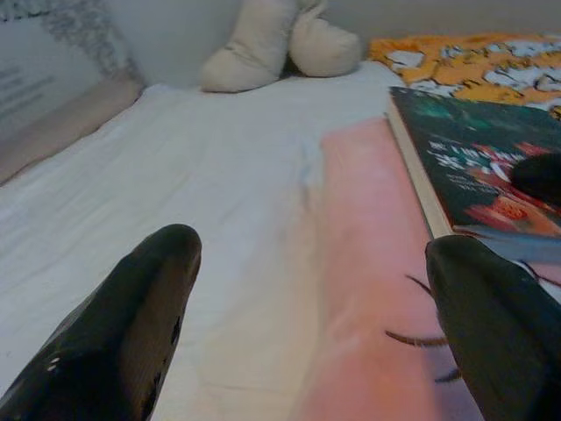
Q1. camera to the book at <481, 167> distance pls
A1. 20.9 centimetres.

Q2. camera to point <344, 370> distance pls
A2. 14.7 centimetres.

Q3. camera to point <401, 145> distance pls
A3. 23.9 centimetres.

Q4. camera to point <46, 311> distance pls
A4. 34.2 centimetres.

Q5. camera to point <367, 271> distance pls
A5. 17.3 centimetres.

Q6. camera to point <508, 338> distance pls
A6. 6.6 centimetres.

